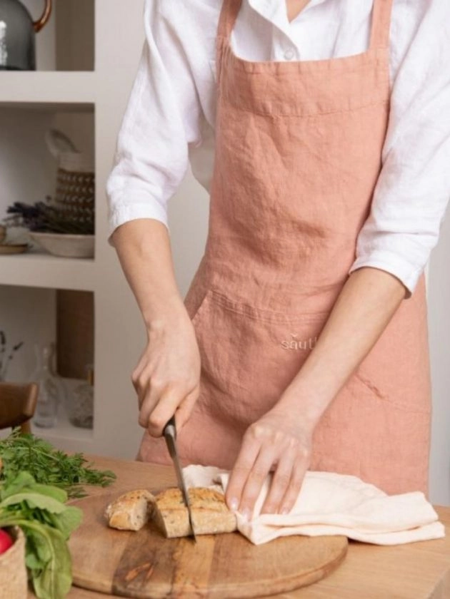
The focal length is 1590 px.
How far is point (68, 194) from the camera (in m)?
3.626
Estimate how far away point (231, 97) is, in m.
2.442
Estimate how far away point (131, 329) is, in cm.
350.7
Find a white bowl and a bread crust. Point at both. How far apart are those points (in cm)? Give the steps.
White bowl: pixel (66, 244), depth ≈ 360.4 cm
Bread crust: pixel (172, 511), depth ≈ 207.4 cm
Gap across the image ≈ 49.7 cm
Depth gap = 360.4 − 207.4 = 153.0 cm
Total distance = √(gap across the image² + depth gap²) = √(49.7² + 153.0²) = 160.9 cm
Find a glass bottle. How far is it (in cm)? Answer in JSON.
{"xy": [45, 388], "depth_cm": 372.1}
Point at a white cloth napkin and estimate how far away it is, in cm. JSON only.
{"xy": [333, 510], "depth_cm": 213.7}
